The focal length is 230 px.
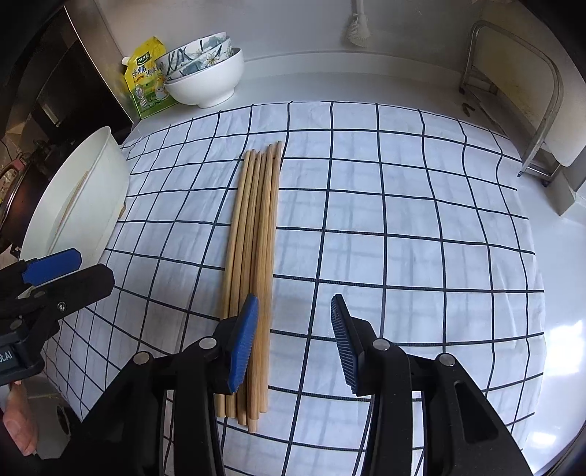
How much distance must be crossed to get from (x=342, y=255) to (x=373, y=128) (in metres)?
0.138

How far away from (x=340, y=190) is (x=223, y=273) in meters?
0.117

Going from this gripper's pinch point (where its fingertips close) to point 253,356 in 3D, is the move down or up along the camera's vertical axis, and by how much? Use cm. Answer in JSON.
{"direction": "down", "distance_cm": 3.2}

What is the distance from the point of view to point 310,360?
13.3 centimetres

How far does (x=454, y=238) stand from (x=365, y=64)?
33.1cm

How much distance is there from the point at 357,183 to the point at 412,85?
0.866 feet

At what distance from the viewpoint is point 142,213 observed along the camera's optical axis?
215mm

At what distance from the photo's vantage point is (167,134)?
0.857 feet

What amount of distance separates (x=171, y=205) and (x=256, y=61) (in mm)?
311

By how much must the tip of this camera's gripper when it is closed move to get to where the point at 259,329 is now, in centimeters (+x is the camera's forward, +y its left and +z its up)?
(1.2, 2.4, -1.6)

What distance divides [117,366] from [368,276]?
24.1cm

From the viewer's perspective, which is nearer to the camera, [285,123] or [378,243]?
[378,243]

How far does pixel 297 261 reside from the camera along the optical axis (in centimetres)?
16.3

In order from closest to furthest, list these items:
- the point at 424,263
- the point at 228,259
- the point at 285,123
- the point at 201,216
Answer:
the point at 424,263
the point at 228,259
the point at 201,216
the point at 285,123

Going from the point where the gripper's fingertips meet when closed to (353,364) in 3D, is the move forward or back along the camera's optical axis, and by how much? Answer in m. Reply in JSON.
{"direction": "back", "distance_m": 0.057}

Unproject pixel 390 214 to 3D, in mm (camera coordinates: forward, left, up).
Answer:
(166, -76, 28)

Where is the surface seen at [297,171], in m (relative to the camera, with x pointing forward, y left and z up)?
(0.199, -0.003, 0.073)

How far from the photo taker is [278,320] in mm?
147

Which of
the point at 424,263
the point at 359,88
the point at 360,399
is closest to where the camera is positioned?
the point at 360,399

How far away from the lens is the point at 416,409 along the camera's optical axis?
105 mm

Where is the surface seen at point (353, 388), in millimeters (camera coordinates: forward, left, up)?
(68, -22, -50)

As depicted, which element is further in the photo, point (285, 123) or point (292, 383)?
point (285, 123)

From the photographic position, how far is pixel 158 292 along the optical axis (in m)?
0.170

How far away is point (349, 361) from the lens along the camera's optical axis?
0.078 m

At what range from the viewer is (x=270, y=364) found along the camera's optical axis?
0.135 metres

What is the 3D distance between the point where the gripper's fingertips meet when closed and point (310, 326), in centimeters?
2.1

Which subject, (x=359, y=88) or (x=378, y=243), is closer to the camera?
(x=378, y=243)
